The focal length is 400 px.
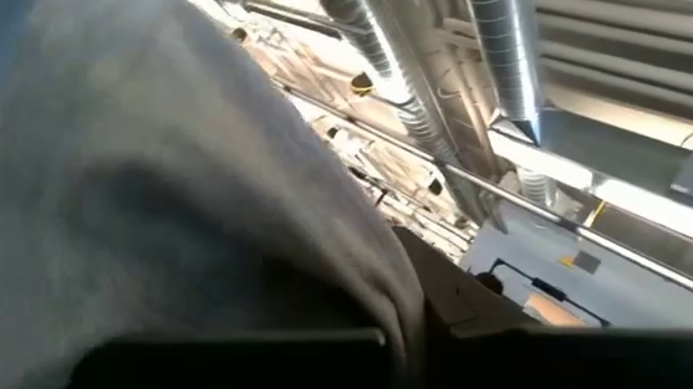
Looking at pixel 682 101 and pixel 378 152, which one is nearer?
pixel 682 101

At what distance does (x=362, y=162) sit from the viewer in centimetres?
494.7

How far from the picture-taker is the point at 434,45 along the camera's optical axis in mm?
3583

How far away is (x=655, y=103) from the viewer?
2.722 m

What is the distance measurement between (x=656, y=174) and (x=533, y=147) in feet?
2.659

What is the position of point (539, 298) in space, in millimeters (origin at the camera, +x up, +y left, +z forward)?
(-919, -1702, 3604)

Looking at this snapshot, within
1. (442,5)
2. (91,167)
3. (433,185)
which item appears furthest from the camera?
(433,185)

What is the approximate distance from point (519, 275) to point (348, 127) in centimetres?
249.2

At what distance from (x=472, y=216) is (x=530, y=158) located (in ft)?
4.711

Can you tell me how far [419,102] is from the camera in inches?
161.79

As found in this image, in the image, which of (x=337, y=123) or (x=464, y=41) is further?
(x=337, y=123)

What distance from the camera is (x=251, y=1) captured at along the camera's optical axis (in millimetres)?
4441

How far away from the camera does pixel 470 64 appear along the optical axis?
3.503 m

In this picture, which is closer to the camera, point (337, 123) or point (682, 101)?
point (682, 101)

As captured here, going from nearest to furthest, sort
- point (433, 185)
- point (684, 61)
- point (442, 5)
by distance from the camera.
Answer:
point (684, 61), point (442, 5), point (433, 185)

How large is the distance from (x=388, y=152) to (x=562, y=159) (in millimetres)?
2131

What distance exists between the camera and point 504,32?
2152mm

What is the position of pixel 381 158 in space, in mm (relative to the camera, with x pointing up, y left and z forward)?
(438, -421, 4882)

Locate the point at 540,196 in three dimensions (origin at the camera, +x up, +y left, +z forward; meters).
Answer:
(-0.024, -2.042, 4.269)

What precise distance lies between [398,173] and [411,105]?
0.948 m

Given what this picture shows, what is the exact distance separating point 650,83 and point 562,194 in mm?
2081

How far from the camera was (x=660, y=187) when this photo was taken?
263.0 centimetres

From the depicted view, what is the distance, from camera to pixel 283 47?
4797mm
